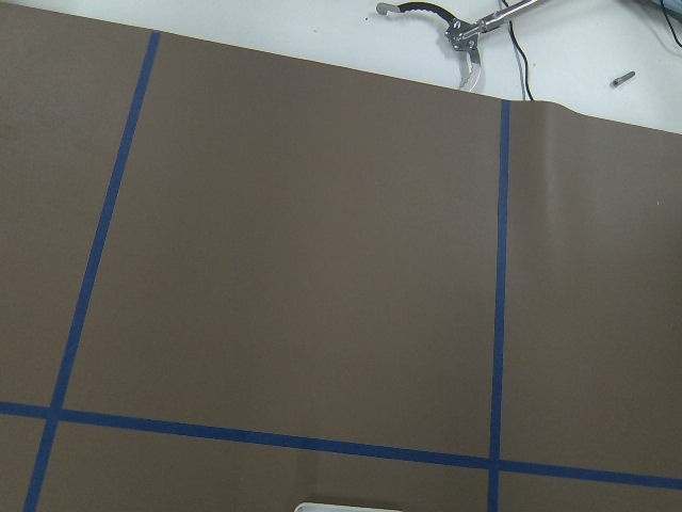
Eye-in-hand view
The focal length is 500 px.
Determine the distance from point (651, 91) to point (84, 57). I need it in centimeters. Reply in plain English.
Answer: Around 77.4 cm.
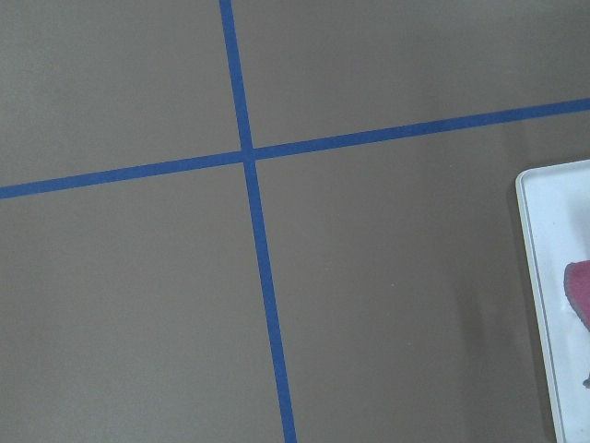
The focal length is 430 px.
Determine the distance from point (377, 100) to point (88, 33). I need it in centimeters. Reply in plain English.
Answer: Around 25.3 cm.
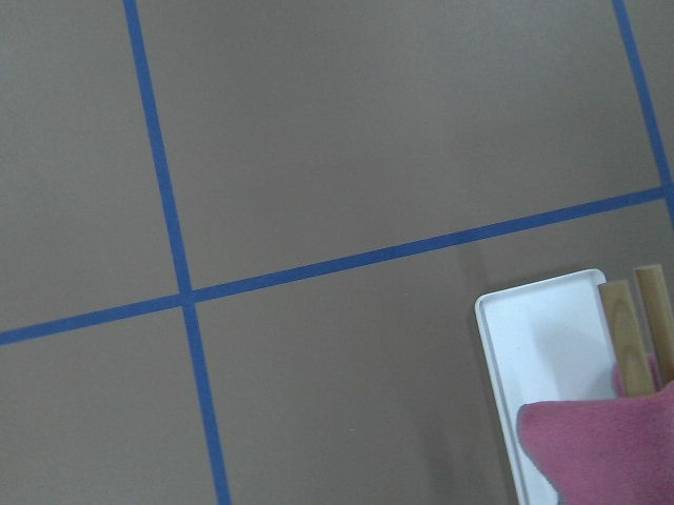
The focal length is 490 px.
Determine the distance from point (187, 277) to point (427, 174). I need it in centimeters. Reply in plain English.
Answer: Around 20.7 cm.
